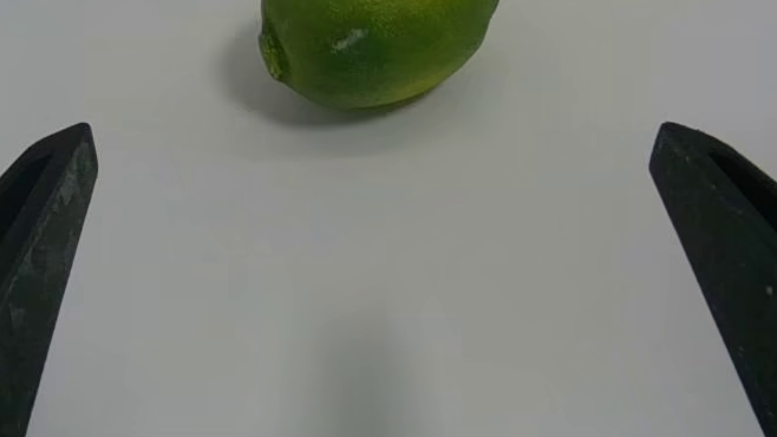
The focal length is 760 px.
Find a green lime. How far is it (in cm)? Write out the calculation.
Location: (382, 8)
Edges: (261, 7), (495, 7)
Span in pixels = 495 - 261 = 234 px
Real span ≈ 8.3 cm
Distance = focal length × real span / span in pixels = 760 × 8.3 / 234 = 27.0 cm
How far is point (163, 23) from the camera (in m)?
0.33
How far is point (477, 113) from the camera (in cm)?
28.8
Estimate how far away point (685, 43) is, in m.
0.30
